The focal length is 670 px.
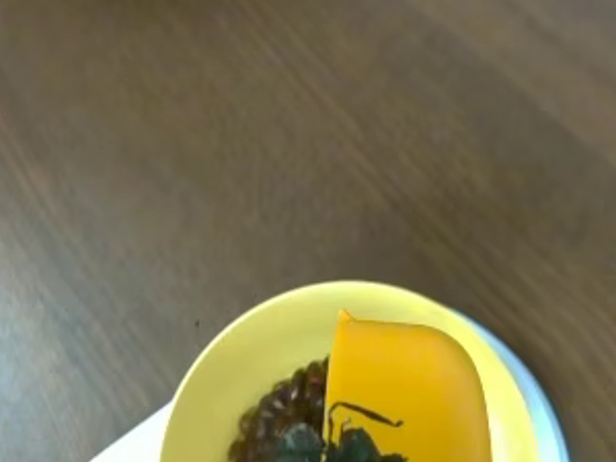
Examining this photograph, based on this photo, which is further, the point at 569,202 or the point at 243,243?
the point at 243,243

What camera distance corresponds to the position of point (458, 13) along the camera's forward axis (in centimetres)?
39.6

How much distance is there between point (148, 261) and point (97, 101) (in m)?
0.125

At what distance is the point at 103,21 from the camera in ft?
1.492

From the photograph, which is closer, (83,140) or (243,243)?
(243,243)

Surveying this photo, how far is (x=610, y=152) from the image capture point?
331 millimetres

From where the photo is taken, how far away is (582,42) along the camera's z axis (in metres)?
0.368

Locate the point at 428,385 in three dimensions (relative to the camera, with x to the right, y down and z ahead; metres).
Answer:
(0.022, 0.028, 0.122)

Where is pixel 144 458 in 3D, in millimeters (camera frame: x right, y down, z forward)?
(-68, 95, 282)

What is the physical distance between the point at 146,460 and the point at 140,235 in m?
0.127

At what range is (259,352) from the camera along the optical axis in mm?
247

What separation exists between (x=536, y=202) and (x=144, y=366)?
0.208 metres

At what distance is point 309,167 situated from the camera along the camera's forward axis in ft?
1.192

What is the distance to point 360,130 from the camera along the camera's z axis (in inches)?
14.52

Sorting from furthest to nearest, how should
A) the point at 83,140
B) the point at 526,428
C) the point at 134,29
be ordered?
the point at 134,29 → the point at 83,140 → the point at 526,428

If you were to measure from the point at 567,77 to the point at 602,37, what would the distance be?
0.115 feet

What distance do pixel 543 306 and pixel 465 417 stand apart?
20.0 centimetres

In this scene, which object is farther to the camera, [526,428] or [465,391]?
[526,428]

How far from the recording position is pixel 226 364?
0.239 metres

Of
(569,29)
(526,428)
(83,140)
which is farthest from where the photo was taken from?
(83,140)

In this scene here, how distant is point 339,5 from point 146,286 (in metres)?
0.212

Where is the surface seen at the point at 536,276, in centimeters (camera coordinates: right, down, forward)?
(10.7, 2.1, 30.9)

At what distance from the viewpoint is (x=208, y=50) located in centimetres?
42.1
